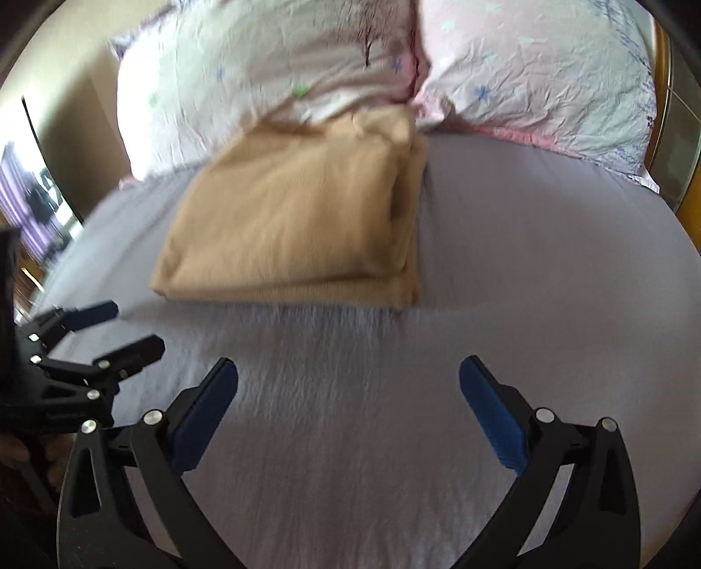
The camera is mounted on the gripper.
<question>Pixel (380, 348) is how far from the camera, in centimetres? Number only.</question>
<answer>14.3</answer>
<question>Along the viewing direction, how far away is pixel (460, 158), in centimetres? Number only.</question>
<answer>24.4</answer>
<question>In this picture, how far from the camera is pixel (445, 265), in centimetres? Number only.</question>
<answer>17.0</answer>
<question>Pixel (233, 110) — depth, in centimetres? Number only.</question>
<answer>26.1</answer>
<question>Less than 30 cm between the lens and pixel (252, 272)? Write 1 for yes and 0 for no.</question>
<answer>1</answer>
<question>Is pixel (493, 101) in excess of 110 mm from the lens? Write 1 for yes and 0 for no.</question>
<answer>1</answer>
